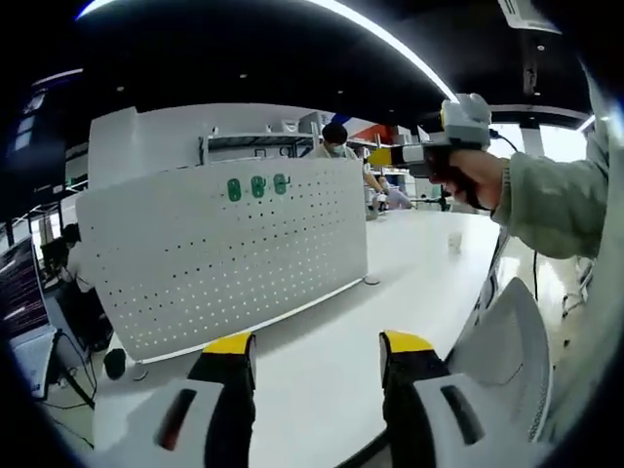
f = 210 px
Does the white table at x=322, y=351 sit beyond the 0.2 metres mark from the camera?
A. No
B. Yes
B
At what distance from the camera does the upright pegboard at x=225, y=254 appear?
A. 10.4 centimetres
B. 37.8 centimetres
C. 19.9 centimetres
B
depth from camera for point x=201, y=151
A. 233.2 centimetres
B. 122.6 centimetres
A
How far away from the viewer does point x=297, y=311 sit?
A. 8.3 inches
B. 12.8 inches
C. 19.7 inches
C
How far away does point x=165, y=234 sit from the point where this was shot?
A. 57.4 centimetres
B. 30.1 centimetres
B
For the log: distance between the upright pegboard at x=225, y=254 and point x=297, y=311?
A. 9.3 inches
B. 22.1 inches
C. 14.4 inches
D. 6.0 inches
A
